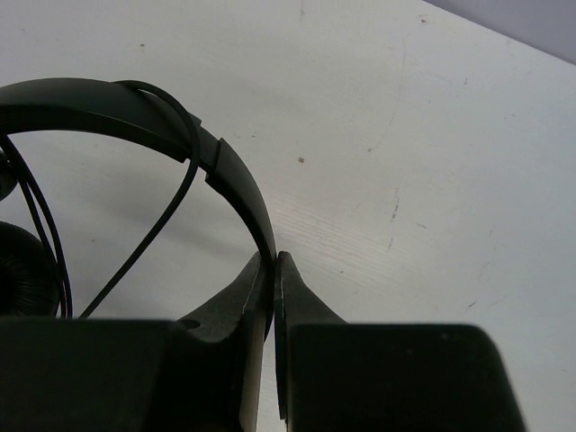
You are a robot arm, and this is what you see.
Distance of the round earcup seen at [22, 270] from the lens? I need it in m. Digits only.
0.161
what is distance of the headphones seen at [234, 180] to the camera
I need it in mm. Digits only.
110
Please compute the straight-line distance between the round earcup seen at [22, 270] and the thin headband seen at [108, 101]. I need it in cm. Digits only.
11.5
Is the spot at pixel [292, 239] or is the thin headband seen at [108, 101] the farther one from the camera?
spot at pixel [292, 239]
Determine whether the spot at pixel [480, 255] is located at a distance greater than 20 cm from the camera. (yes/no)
Yes
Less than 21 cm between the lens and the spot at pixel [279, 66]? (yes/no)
No
